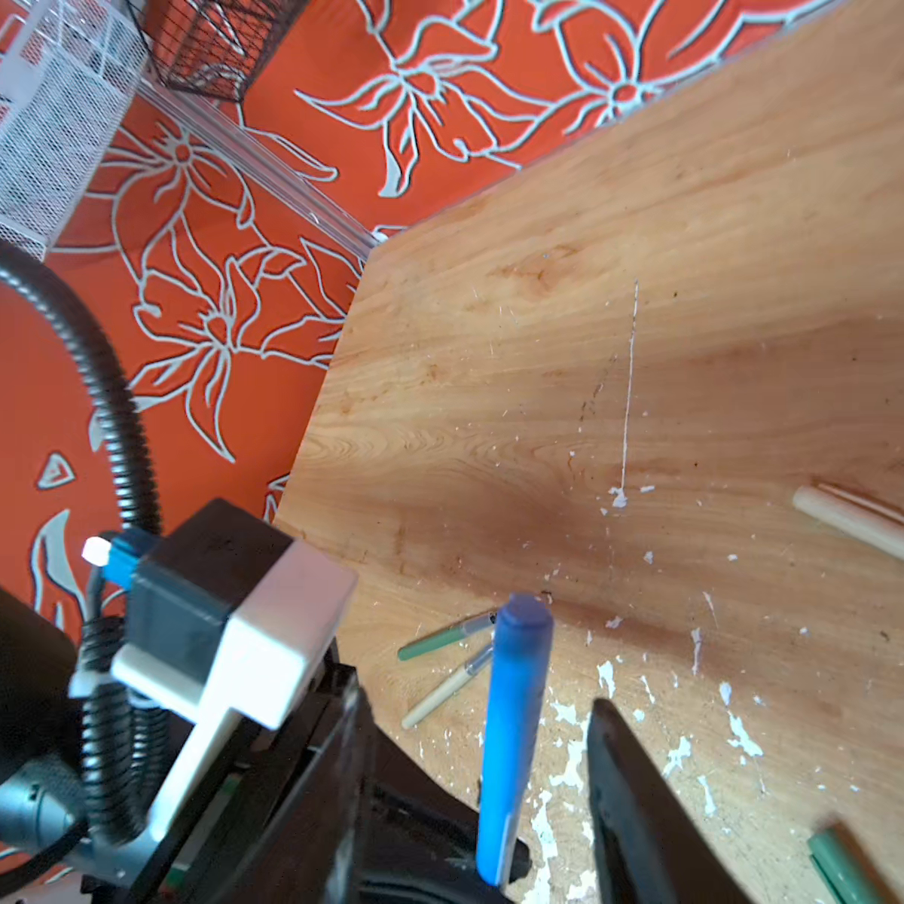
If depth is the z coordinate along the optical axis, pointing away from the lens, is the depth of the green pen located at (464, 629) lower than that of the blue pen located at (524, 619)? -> no
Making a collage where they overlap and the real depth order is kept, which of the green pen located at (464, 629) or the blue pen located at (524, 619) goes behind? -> the green pen
